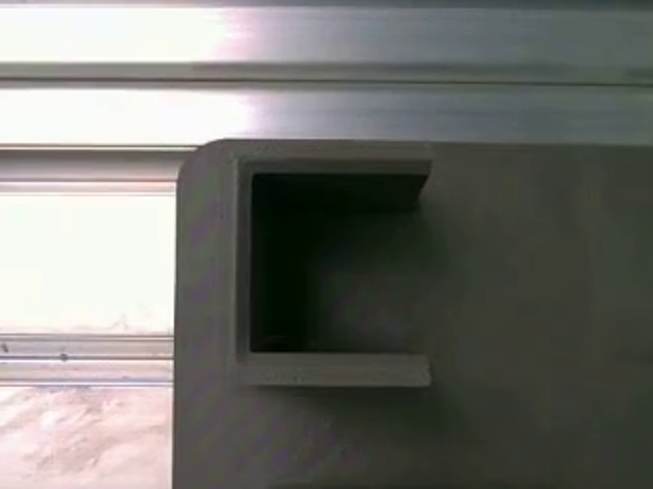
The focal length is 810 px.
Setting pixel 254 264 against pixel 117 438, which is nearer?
pixel 254 264

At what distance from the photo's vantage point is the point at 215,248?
0.165m

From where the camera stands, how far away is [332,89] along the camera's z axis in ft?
0.576

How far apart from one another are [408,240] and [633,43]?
0.066m

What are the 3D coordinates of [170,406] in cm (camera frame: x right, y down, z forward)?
(-3.2, 3.4, 16.8)

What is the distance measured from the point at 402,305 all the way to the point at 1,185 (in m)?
0.090

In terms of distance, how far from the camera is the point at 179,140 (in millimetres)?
175

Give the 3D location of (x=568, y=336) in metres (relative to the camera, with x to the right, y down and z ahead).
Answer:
(0.049, 0.019, 0.162)

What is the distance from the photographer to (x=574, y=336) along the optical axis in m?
0.162

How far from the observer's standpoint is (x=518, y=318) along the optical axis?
16.3 centimetres

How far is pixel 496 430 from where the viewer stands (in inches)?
6.32

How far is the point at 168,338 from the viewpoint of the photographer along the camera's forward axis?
0.170m

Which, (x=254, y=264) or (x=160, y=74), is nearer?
(x=254, y=264)

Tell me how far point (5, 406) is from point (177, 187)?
0.058 metres

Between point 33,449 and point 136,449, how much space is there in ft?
0.071

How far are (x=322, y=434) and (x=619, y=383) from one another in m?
0.061

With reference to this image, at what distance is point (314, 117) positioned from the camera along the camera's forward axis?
0.175 metres

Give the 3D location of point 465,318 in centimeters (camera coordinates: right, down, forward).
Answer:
(2.8, 1.5, 16.3)

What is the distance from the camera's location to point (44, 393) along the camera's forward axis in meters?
0.169

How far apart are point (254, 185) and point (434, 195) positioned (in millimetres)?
49
